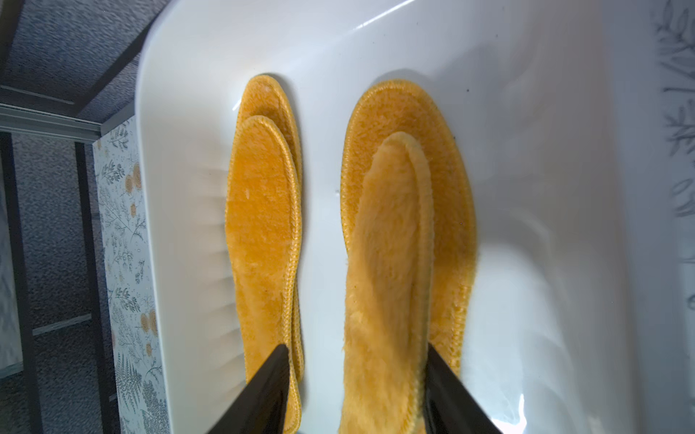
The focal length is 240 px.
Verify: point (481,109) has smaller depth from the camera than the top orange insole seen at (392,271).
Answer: No
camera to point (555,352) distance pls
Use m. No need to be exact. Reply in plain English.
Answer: 0.11 meters from the camera.
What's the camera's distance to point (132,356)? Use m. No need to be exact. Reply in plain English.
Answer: The camera is 0.41 meters from point (132,356).
